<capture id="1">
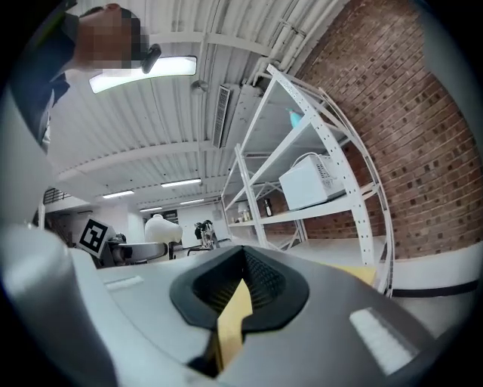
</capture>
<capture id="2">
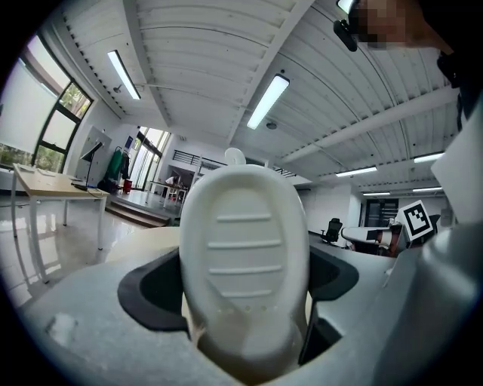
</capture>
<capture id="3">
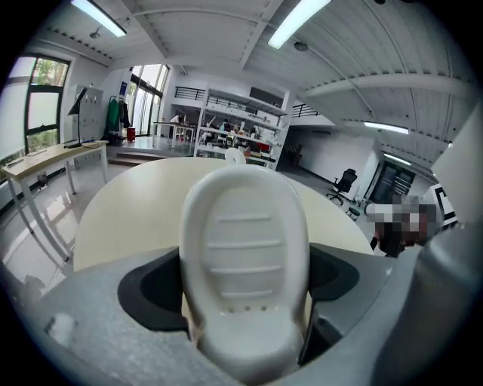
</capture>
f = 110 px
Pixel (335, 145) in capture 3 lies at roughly 4.03 metres from the camera.
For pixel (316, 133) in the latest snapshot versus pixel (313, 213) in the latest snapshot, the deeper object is pixel (316, 133) in the latest snapshot.
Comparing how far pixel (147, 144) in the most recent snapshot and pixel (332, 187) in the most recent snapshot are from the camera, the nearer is pixel (147, 144) in the most recent snapshot.
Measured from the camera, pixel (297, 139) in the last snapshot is 5.98 metres away.
